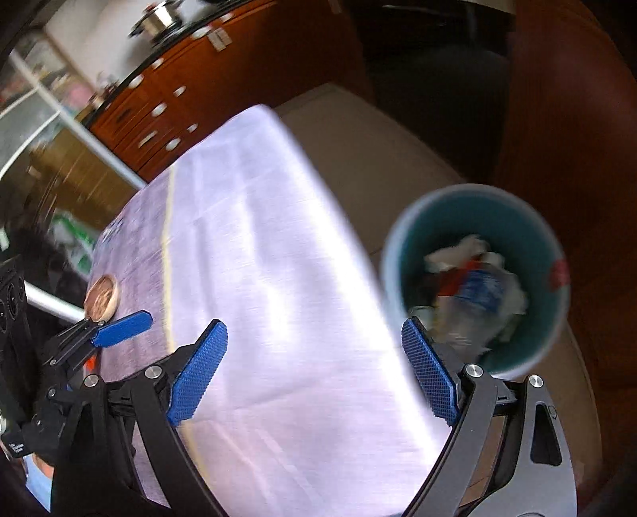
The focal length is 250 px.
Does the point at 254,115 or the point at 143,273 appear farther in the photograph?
the point at 254,115

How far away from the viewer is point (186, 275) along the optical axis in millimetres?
276

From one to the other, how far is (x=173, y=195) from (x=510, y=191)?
2.438 ft

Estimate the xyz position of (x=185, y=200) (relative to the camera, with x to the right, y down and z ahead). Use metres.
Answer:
(-0.212, -0.090, 0.351)

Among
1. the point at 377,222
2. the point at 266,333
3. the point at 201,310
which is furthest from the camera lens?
the point at 377,222

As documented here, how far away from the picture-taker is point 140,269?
1.068 feet

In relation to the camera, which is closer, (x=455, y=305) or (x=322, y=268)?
(x=322, y=268)

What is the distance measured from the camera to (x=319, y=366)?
0.587ft

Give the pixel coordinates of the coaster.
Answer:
[101, 298]

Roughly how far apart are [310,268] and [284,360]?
0.275 feet

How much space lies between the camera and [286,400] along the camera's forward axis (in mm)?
174

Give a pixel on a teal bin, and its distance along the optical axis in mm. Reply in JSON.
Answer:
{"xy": [475, 278], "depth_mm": 293}

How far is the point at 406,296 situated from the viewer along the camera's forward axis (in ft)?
1.116

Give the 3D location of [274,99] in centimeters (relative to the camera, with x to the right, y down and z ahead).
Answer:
(-23.0, -87.5, 115.6)

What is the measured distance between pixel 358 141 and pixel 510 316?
0.878 meters

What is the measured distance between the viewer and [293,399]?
17.3 cm

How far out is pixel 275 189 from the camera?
0.282 meters

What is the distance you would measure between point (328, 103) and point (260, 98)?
373 mm

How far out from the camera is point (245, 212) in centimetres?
28.3
